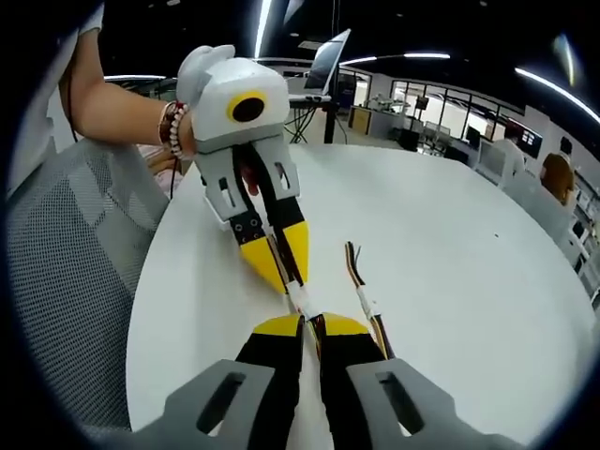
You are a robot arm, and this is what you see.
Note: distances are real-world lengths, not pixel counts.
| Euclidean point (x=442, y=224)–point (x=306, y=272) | 27.2 centimeters. |
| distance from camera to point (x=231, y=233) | 23.0 centimeters. |
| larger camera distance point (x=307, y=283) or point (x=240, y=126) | Point (x=307, y=283). |
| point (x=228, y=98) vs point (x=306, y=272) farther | Point (x=306, y=272). |
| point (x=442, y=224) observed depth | 28.6 centimeters. |
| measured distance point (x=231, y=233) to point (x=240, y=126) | 14.0 centimeters. |
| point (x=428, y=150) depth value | 387.3 centimeters. |
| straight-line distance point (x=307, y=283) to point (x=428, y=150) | 509.1 centimeters. |
